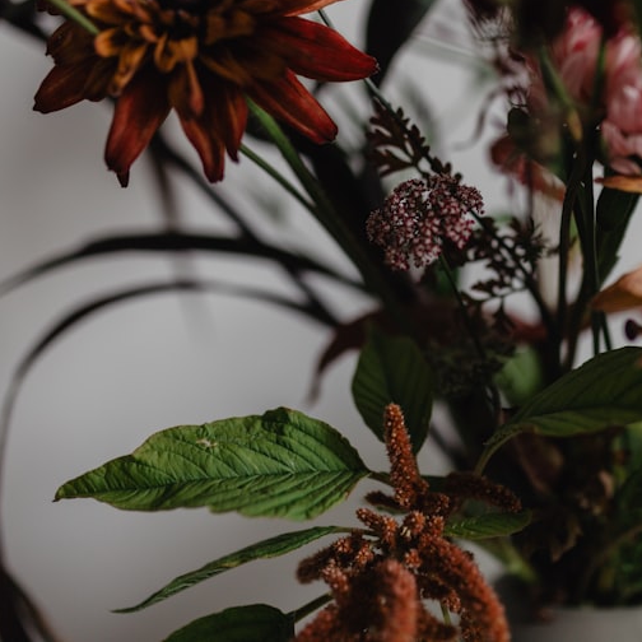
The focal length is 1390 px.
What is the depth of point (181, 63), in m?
0.39
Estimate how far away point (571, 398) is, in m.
0.41
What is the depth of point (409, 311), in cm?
52.9
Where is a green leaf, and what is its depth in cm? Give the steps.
Position in the image: (232, 468)
Edges: (56, 493), (359, 460)
Size in pixels = sqrt((359 - 56)**2 + (493 - 460)**2) = 305 px
Actual size ~ 9.2 cm
Distance = focal length * actual size / size in pixels = 1390 * 9.2 / 305 = 41.9 cm
